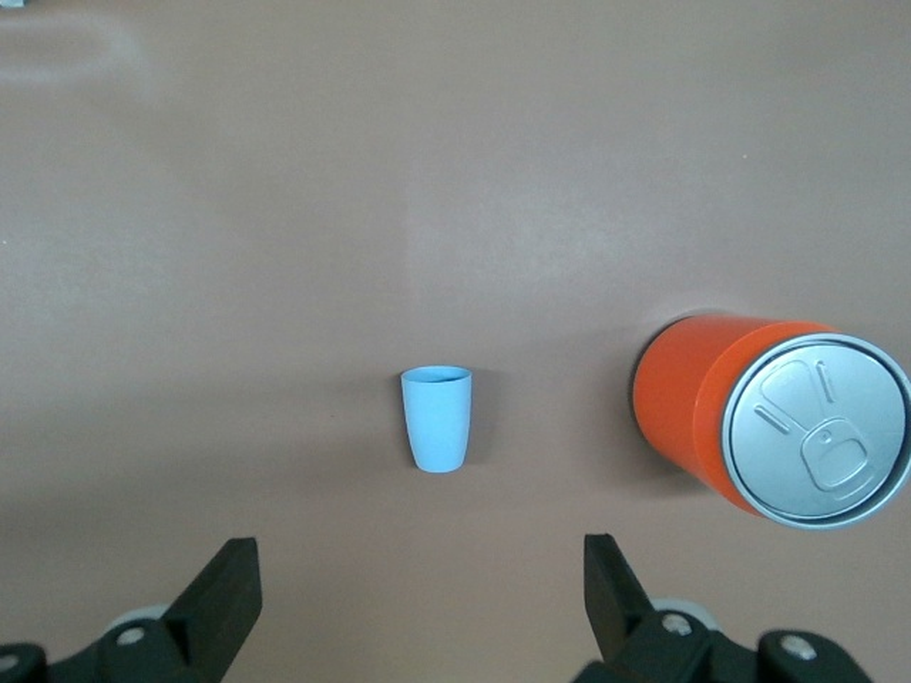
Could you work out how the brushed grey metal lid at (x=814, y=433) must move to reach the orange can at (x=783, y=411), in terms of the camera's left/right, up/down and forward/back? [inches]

1.1 to the left, 0.7 up and 0.1 back

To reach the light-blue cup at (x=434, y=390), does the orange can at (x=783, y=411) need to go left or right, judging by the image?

left

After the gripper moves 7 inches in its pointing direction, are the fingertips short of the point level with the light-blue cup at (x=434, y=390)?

Yes.

